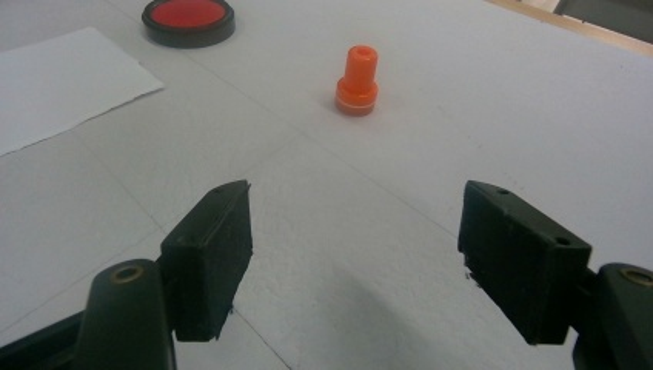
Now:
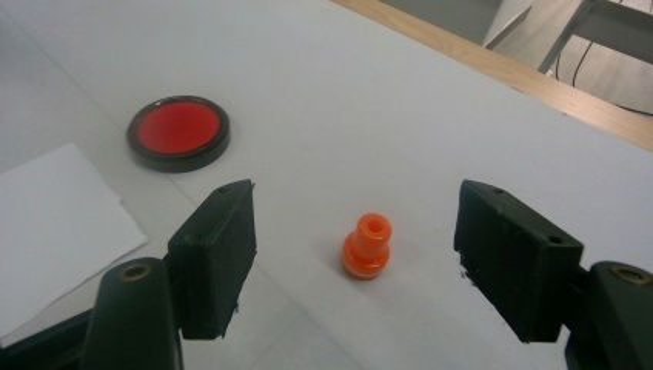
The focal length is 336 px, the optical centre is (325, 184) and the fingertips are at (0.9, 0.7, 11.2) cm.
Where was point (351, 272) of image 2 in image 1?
[345, 106]
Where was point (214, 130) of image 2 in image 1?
[221, 13]
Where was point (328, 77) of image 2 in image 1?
out of view
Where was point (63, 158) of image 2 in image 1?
[85, 37]
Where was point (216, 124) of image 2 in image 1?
[222, 10]
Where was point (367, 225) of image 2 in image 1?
[356, 52]
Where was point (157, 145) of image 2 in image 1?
[170, 21]
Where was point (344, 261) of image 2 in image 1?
[338, 99]
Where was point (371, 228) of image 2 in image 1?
[360, 53]
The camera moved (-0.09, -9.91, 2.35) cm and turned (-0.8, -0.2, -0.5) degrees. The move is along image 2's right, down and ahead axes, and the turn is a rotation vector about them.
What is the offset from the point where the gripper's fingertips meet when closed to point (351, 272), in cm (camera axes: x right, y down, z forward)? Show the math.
In image 1: (345, 106)
Lens distortion: small
Corrected for the turn = (345, 106) rotated by (0.8, 0.2, 0.5) degrees = (347, 101)
Disparity in y = 101 − 272 = -171 px
Pixels from centre = 101 − 184 = -83 px
Depth = (focal length × move down − pixels from centre × move ahead) ÷ disparity = (336 × (-9.91) − (-83) × 2.35) ÷ (-171) = (-3329.76 − (-195.05)) ÷ (-171) = -3134.71 ÷ (-171) = 18.3 cm
Right of the camera = (x − centre x) × depth ÷ focal length = (351 − 325) × 18.3 ÷ 336 = 1.4 cm
Down from the camera = (y − centre y) × depth ÷ focal length = (272 − 184) × 18.3 ÷ 336 = 4.8 cm
Offset = (right, down, depth) − fingertips = (1.4, 4.8, 18.3) − (0.9, 0.7, 11.2) = (0.5, 4.1, 7.1) cm
Would closing now pinch that exact spot? no
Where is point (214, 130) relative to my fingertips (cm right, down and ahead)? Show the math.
In image 1: (221, 13)
Lens distortion: small
Corrected for the turn = (221, 13) rotated by (0.8, 0.2, 0.5) degrees = (223, 6)
Disparity in y = 6 − 130 = -124 px
Pixels from centre = 6 − 184 = -178 px
Depth = (focal length × move down − pixels from centre × move ahead) ÷ disparity = (336 × (-9.91) − (-178) × 2.35) ÷ (-124) = (-3329.76 − (-418.3)) ÷ (-124) = -2911.46 ÷ (-124) = 23.5 cm
Right of the camera = (x − centre x) × depth ÷ focal length = (214 − 325) × 23.5 ÷ 336 = -7.8 cm
Down from the camera = (y − centre y) × depth ÷ focal length = (130 − 184) × 23.5 ÷ 336 = -3.8 cm
Offset = (right, down, depth) − fingertips = (-7.8, -3.8, 23.5) − (0.9, 0.7, 11.2) = (-8.7, -4.5, 12.3) cm
Would closing now pinch that exact spot? no
